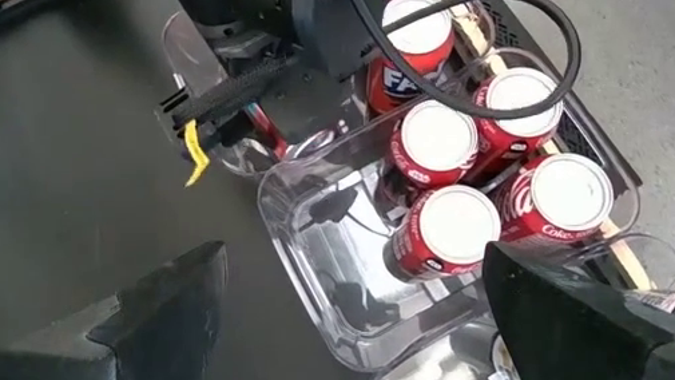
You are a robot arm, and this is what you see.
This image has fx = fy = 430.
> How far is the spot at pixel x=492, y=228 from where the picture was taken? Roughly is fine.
Estimated at 30 cm.
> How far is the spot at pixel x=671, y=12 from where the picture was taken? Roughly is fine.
Estimated at 144 cm.
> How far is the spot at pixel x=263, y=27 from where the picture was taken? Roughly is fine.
Estimated at 23 cm.
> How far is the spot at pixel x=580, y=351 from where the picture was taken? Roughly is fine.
Estimated at 7 cm.
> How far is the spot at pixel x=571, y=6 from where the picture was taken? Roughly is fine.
Estimated at 146 cm.
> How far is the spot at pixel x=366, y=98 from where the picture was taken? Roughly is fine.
Estimated at 44 cm.
